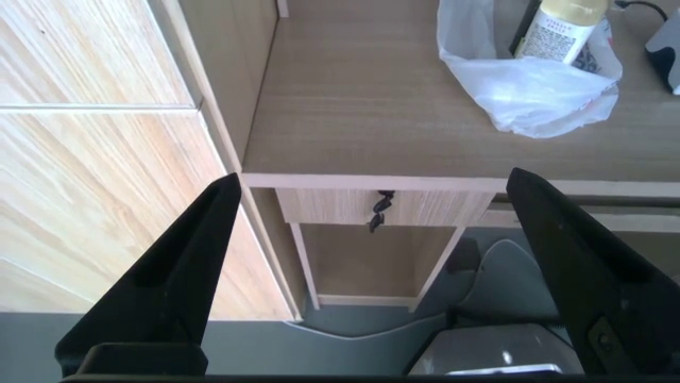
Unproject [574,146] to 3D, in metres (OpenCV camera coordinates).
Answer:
(0.298, -0.069, 0.445)

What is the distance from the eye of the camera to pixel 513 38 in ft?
1.722

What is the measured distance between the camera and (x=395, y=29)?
0.587 meters

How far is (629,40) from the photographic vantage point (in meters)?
0.570

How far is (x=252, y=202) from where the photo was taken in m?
0.478

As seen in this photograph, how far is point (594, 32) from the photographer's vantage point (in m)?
0.461

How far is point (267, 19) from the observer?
1.722ft

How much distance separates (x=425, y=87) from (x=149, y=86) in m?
0.356

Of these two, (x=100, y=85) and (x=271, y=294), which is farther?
(x=271, y=294)

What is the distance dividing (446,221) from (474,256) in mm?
673

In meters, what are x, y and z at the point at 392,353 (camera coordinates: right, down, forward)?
(0.153, 0.424, 0.992)

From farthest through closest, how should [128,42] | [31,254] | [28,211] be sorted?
[31,254]
[28,211]
[128,42]

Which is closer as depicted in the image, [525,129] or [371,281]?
[525,129]

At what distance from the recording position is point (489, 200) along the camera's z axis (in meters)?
0.484

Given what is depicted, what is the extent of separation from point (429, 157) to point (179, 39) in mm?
292

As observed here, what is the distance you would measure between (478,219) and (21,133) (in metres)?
0.558

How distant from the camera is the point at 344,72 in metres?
0.521

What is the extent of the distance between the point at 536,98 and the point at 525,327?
816 mm

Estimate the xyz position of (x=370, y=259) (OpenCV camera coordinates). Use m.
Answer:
(0.092, 0.164, 1.008)

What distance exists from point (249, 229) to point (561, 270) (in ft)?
1.504

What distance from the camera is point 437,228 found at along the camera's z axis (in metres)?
0.738

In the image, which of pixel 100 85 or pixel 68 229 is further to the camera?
pixel 68 229

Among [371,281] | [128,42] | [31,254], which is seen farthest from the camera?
[371,281]
